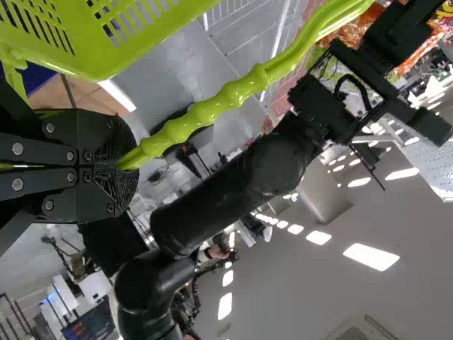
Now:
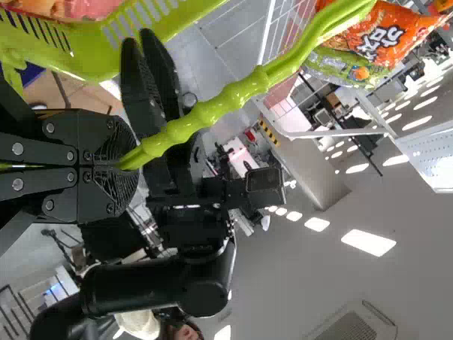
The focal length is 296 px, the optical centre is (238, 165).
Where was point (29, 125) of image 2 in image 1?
on the gripper
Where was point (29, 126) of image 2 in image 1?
on the gripper
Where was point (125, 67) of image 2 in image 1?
moved
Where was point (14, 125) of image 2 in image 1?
on the gripper
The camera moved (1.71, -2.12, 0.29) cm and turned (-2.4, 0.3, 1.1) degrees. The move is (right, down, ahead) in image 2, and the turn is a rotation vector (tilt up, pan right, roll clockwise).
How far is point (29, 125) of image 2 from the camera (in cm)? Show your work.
Match in image 1: it moves with the camera, so can't triangulate
Estimated depth ~ 12.9 cm
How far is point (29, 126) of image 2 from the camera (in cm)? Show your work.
Match in image 1: it moves with the camera, so can't triangulate
Estimated depth ~ 12.9 cm
